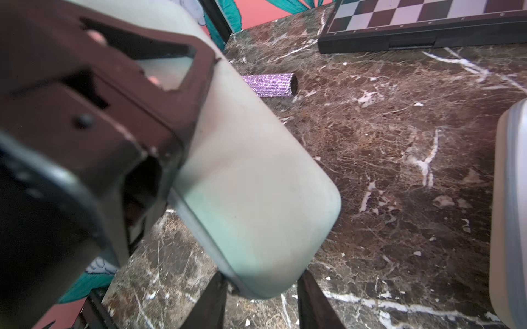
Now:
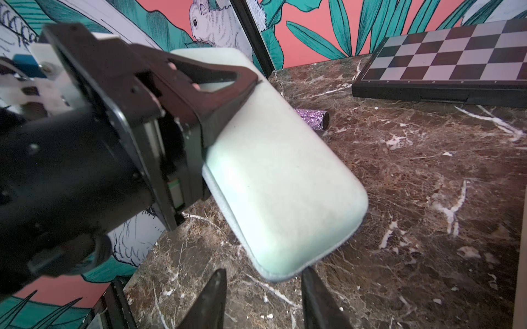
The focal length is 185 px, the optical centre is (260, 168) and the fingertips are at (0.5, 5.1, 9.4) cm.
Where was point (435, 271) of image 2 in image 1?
[414, 225]
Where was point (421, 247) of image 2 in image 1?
[399, 203]
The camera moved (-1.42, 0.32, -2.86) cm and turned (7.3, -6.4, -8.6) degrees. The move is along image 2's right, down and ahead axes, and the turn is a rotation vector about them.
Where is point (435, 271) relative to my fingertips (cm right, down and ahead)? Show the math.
Match in image 1: (414, 225)
Lens distortion: small, but non-square pixels can throw off triangulation
Depth by eye ~ 20.0 cm
Right of the camera ~ 19.0 cm
Down from the camera ~ 10.4 cm
From the fingertips = (right, down, depth) - fingertips = (19.0, 10.4, 20.0) - (0.5, 5.1, 9.4) = (18.5, 5.3, 10.6) cm
Between the fingers? no
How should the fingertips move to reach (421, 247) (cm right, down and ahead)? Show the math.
Match in image 1: (399, 203)
Lens distortion: small
Corrected for the turn = (399, 203) rotated by (-7.3, 6.4, 8.6) degrees = (432, 258)
Shift in x = 432 - 421 = 11 px
Pixels from centre = 432 - 260 = 172 px
Depth = (focal length * move right - pixels from centre * move ahead) / shift = (185 * (-1.42) - 172 * (-2.86)) / 11 = (-262.7 - (-491.92)) / 11 = 229.22 / 11 = 20.8 cm
Right of the camera ~ 18.1 cm
Down from the camera ~ 8.2 cm
From the fingertips = (right, down, depth) - fingertips = (18.1, 8.2, 20.8) - (0.5, 5.1, 9.4) = (17.6, 3.1, 11.4) cm
Between the fingers? no
